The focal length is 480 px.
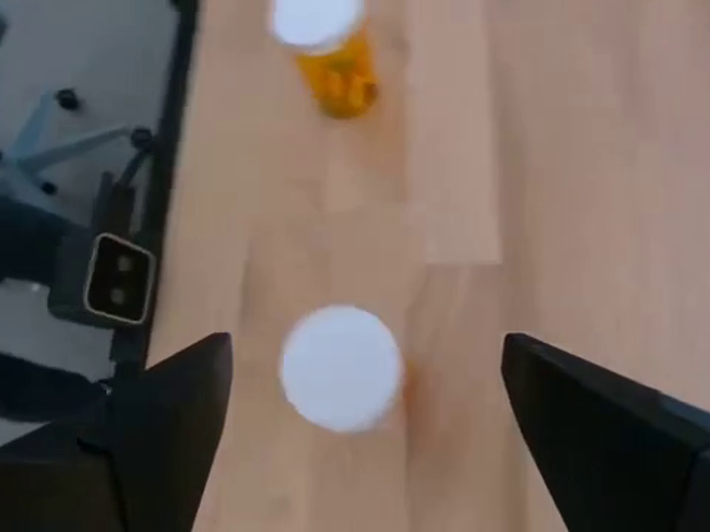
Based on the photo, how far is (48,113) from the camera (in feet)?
4.99

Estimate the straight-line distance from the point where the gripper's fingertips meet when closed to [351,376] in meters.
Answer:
0.07

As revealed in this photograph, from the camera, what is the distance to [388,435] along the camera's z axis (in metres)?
0.22

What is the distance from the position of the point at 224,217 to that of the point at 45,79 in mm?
1773

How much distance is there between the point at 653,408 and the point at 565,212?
0.18 m

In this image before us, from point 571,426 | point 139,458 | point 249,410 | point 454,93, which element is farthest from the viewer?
point 454,93

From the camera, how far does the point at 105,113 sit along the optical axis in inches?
58.28

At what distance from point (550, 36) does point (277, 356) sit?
230 mm

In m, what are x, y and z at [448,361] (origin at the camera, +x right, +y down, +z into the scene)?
(0.044, 0.045, 0.228)

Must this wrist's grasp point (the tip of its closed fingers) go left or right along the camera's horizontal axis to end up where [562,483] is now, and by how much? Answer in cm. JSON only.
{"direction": "right", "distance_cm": 3.3}

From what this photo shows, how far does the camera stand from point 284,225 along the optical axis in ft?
0.89

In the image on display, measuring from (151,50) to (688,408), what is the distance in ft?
5.79

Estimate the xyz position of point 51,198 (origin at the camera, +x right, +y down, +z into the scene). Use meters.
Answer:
(-0.918, -0.204, 1.384)

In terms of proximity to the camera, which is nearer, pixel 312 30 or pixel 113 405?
pixel 113 405

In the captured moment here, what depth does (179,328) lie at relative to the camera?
26.5 centimetres

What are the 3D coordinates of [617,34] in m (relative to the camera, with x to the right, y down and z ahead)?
(0.138, -0.122, 0.260)

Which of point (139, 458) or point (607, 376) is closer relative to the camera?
point (139, 458)

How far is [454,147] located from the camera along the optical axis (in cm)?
26.1

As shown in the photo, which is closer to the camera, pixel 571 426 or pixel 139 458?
pixel 139 458

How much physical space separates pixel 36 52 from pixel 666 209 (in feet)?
6.82

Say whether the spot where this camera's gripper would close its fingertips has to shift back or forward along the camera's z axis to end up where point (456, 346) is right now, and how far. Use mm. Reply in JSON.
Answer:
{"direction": "forward", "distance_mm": 120}

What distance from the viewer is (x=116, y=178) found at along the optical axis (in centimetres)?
27.1

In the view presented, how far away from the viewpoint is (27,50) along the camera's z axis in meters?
1.68

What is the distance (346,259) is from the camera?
256mm

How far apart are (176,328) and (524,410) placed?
21.5 cm

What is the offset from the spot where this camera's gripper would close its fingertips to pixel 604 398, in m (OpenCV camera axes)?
(0.034, 0.001, -0.034)

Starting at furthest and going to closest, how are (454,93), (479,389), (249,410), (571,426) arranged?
1. (454,93)
2. (249,410)
3. (479,389)
4. (571,426)
